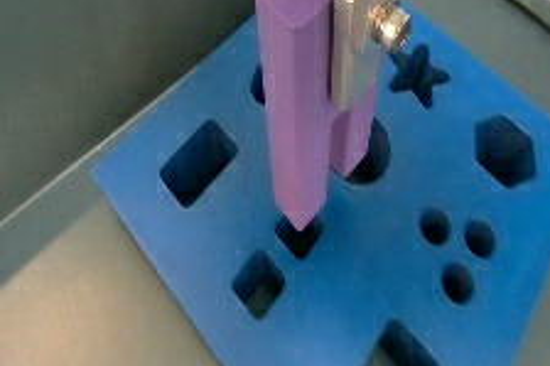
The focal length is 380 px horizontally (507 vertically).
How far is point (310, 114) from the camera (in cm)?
14.6
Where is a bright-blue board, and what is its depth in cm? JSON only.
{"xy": [438, 266], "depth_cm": 21.3}
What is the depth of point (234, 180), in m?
0.23
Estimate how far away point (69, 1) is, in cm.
24.6
